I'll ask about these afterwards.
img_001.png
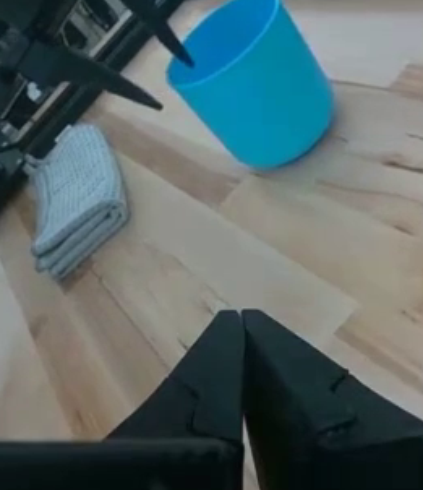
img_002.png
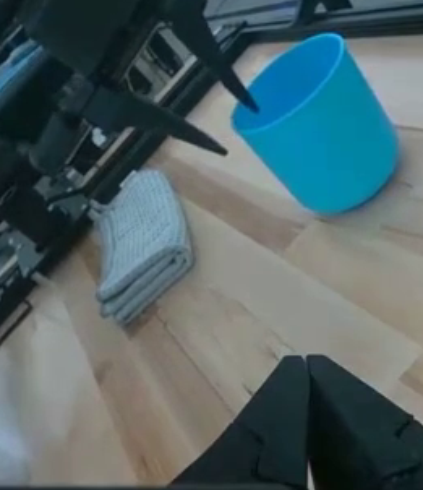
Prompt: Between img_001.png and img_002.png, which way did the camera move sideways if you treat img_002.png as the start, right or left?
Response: right

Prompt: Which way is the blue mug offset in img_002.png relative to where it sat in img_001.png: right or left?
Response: right

